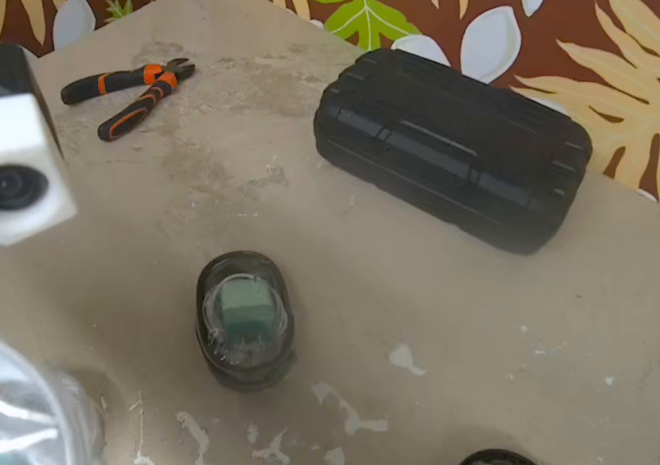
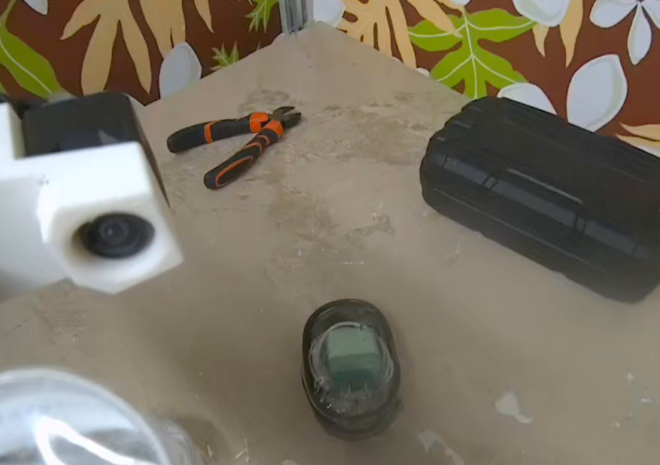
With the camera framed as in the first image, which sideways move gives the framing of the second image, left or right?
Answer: left
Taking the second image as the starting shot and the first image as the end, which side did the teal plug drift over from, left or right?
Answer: right
